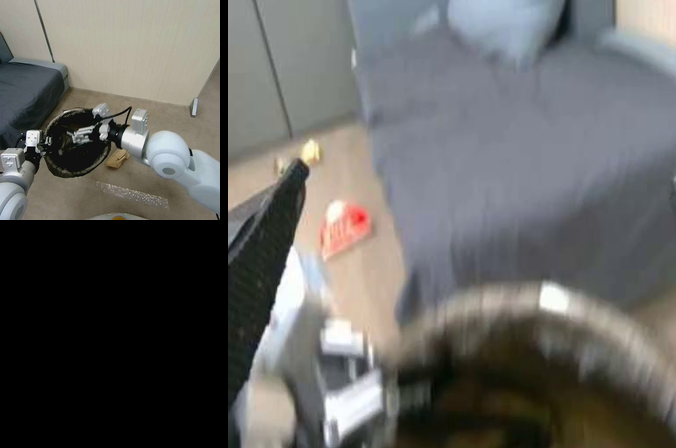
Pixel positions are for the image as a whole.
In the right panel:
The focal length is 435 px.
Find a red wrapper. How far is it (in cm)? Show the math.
Location: (344, 225)
Opposite edges: (319, 236), (368, 212)
Apparent span = √((368 - 319)² + (236 - 212)²) = 55 px
Actual span ≈ 16.6 cm
Depth = focal length · actual span / apparent span = 435 · 16.6 / 55 = 131.3 cm
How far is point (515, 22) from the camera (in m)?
1.24
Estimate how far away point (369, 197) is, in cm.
150.7
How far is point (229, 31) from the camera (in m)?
1.65
